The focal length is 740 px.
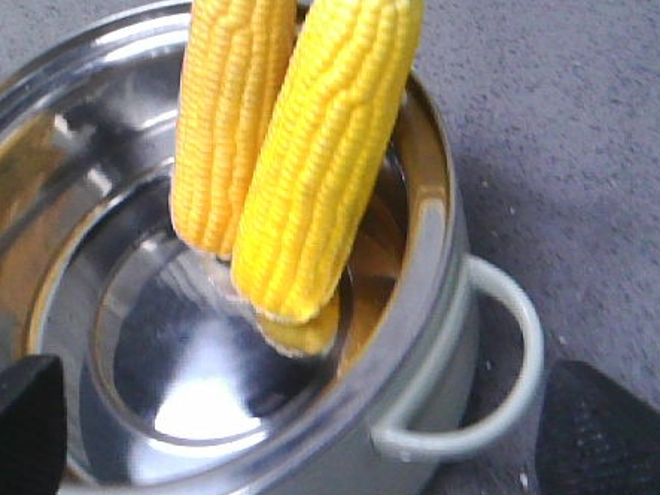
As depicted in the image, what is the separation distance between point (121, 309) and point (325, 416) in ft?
0.563

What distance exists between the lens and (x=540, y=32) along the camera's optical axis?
500 millimetres

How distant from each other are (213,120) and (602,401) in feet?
0.793

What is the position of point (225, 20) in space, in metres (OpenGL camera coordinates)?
(-0.042, 0.092, -0.296)

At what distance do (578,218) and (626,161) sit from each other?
0.049m

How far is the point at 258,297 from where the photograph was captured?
0.318 meters

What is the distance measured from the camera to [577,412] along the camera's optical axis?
4.27 inches

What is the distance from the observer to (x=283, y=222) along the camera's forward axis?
0.980ft

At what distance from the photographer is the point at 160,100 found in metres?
0.367

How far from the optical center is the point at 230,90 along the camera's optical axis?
1.014 feet

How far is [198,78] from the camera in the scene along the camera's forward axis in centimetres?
31.2

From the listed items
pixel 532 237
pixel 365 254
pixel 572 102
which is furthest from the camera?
pixel 572 102

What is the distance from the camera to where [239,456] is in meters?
0.238

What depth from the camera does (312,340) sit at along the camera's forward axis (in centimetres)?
34.5

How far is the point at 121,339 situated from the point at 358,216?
0.143m

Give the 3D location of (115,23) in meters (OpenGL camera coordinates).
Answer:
(-0.103, 0.108, -0.350)

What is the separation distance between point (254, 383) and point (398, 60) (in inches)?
6.59

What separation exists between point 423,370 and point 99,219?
204 millimetres

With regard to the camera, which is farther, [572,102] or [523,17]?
[523,17]

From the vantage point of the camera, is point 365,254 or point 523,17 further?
point 523,17

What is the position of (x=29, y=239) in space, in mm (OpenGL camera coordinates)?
(-143, 4, -350)

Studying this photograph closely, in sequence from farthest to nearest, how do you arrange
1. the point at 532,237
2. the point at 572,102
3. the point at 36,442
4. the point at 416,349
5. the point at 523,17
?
the point at 523,17 > the point at 572,102 > the point at 532,237 > the point at 416,349 > the point at 36,442

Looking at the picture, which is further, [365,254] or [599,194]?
[599,194]
